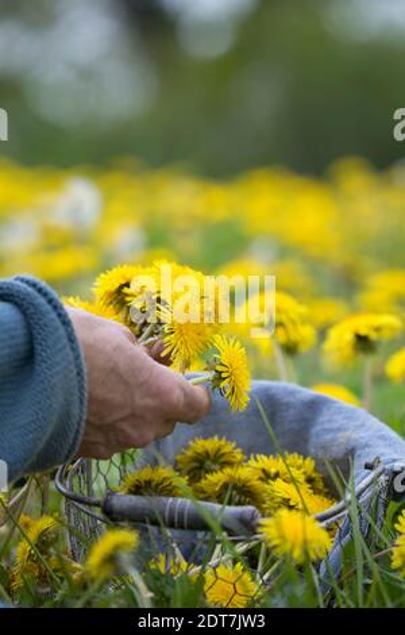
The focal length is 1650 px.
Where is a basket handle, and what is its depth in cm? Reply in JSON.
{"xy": [181, 514], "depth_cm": 89.2}
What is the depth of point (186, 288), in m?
0.994
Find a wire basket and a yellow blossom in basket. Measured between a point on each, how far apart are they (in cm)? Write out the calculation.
Wire basket: pixel (169, 512), depth ≈ 89.6 cm
Yellow blossom in basket: pixel (288, 469), depth ≈ 97.6 cm
Difference in the image plane ≈ 7.1 cm
Depth difference = 97.6 - 89.6 = 8.0 cm
Total distance = √(difference in the image plane² + depth difference²) = √(7.1² + 8.0²) = 10.7 cm
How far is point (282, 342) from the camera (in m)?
1.286
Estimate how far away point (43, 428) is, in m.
0.881
